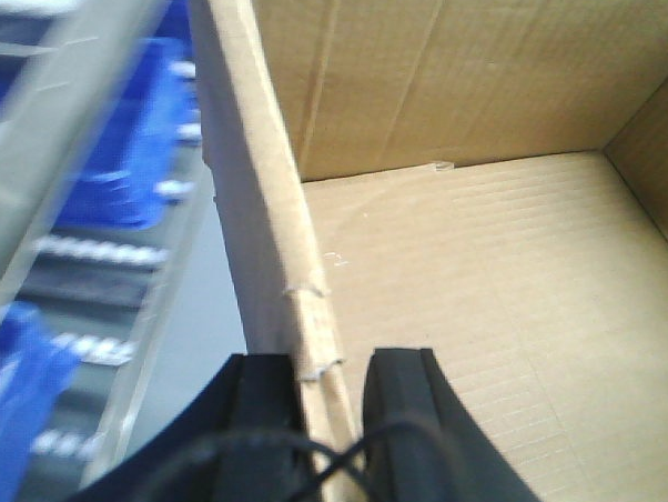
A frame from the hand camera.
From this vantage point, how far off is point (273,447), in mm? 77
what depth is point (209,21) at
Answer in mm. 130
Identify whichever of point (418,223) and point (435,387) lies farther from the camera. point (418,223)
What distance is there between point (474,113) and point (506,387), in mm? 163
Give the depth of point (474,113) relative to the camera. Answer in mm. 341
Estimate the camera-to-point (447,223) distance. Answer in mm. 358
